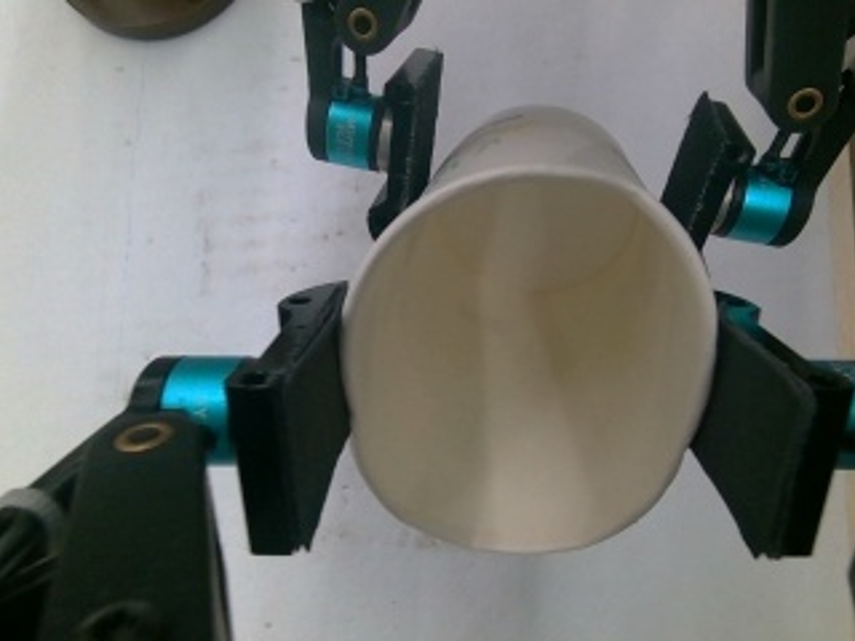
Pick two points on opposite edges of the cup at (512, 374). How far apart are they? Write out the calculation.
True size ≈ 6.4 cm
Opposite edges: (395, 515), (656, 204)
Size in the image = √((656 − 395)² + (515 − 204)²) = 406 px
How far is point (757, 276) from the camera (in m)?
0.227
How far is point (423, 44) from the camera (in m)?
0.257
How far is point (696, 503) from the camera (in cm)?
22.0
